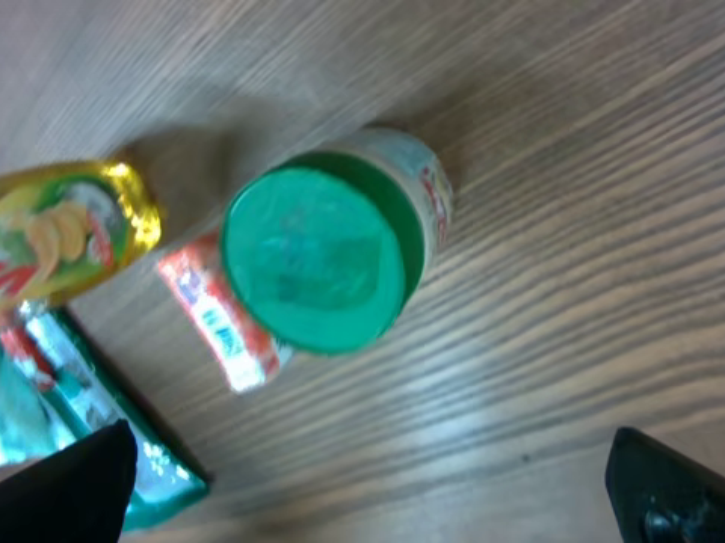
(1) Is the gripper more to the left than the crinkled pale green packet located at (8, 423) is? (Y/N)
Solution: N
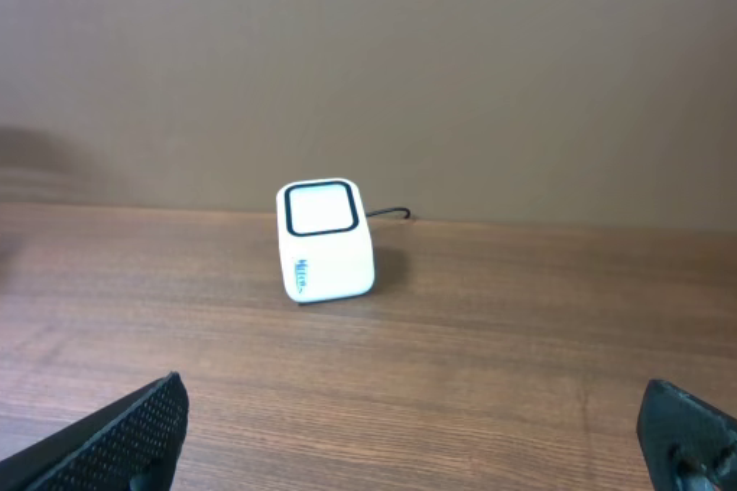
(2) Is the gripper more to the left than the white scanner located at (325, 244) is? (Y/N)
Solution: N
